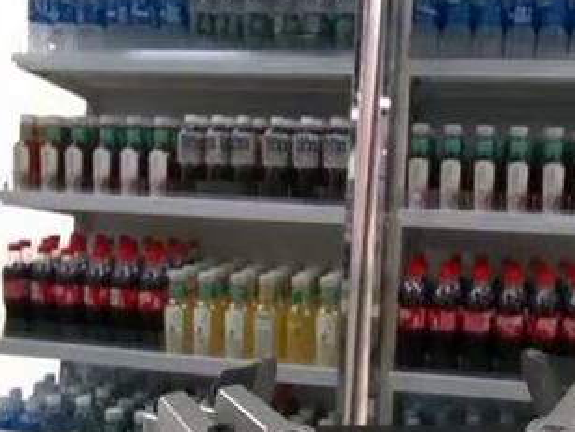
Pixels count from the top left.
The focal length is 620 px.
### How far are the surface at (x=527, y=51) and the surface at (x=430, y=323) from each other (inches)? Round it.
25 inches

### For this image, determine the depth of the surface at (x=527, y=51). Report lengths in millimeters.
1326 millimeters

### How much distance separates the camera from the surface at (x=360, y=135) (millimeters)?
1221 millimeters

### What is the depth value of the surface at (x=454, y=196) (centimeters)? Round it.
132 centimeters

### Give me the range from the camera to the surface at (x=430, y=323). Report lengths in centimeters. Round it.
130 centimeters

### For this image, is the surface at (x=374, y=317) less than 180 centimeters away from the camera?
yes

